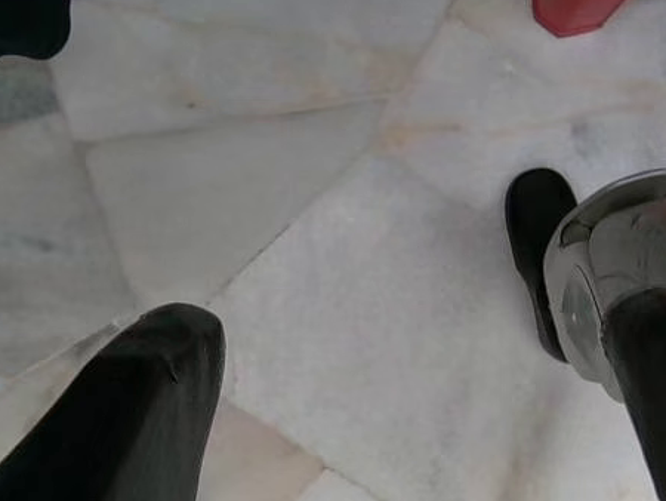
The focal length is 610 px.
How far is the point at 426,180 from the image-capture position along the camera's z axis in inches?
23.96

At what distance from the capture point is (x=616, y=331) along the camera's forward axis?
0.319ft

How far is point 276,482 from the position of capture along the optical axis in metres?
0.662

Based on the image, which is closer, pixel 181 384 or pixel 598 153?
pixel 181 384

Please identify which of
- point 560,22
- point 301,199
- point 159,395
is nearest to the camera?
point 159,395

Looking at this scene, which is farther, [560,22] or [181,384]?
[560,22]

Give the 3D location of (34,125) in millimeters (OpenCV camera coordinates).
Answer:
(-317, -132, 675)

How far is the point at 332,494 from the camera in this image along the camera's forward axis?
651 millimetres

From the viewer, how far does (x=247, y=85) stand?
636 millimetres

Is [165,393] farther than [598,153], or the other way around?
[598,153]

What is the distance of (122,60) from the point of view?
0.657 m

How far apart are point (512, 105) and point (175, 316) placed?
1.818 feet

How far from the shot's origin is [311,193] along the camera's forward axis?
0.631 meters

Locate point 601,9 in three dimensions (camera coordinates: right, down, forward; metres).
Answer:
(0.227, -0.203, 0.506)

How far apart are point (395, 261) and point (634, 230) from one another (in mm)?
414

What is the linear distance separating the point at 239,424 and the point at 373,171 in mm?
312

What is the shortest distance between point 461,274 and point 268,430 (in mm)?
270

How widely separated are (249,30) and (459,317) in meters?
0.362

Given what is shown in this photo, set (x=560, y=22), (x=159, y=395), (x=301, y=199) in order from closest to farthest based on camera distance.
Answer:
(x=159, y=395) → (x=560, y=22) → (x=301, y=199)

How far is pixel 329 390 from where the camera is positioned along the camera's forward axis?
0.643 metres

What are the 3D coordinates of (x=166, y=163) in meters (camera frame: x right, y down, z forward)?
(-0.174, -0.090, 0.657)

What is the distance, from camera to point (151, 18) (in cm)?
64.8

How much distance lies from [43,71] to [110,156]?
0.112 metres
